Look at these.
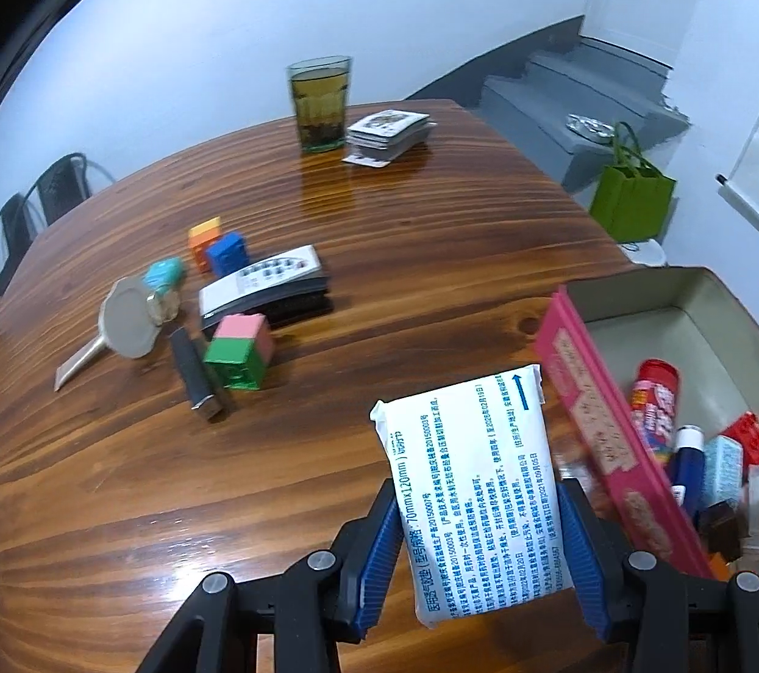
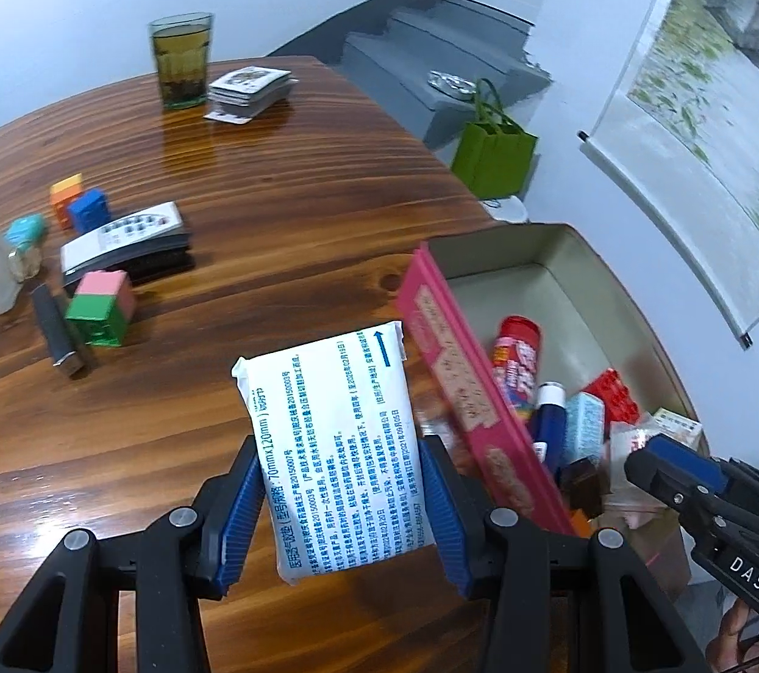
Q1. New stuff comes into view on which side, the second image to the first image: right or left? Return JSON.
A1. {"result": "left"}

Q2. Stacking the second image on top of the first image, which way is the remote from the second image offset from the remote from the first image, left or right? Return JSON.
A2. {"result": "left"}

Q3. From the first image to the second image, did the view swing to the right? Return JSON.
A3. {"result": "yes"}

